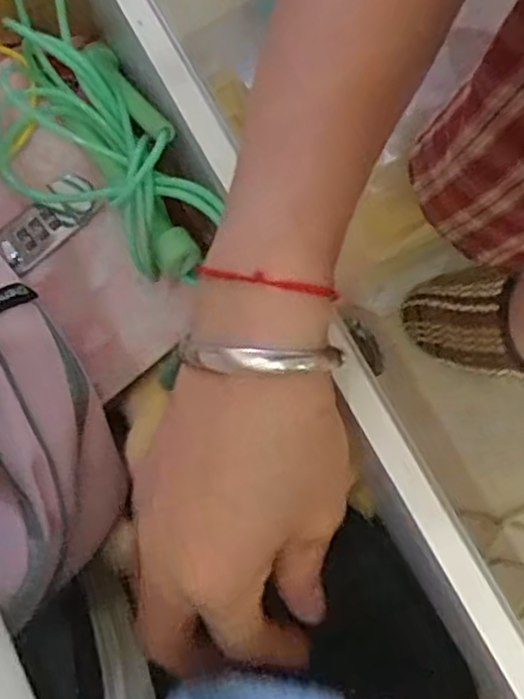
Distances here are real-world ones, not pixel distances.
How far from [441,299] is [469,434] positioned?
105mm

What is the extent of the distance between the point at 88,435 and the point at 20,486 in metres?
0.038

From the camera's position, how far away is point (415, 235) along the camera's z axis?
1.689 ft

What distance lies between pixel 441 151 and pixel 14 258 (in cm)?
24.3

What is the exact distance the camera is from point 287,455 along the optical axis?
0.728 ft

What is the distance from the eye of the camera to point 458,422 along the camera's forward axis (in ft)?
1.797

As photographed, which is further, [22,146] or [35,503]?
[22,146]

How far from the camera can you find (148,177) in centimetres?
29.0

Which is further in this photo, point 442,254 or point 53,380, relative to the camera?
point 442,254

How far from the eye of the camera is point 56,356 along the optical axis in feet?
1.012

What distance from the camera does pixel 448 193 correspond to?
0.401 metres

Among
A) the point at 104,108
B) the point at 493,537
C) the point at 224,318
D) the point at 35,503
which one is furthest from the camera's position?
the point at 493,537

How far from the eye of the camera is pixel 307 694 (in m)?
0.213

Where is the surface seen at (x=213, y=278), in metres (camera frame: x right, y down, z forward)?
(-0.016, -0.024, 0.228)

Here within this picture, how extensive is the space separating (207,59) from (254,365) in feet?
1.313

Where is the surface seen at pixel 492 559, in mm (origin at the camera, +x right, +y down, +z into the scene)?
(168, 152, 533)

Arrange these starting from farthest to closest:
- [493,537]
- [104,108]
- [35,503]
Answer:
[493,537] → [104,108] → [35,503]

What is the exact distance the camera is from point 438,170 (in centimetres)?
40.4

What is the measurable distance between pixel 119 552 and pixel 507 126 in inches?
10.33

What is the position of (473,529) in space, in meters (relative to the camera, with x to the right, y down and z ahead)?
(0.156, 0.131, 0.536)

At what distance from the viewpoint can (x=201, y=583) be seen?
23.1cm

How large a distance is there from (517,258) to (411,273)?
0.378 ft

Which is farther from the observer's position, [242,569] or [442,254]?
[442,254]
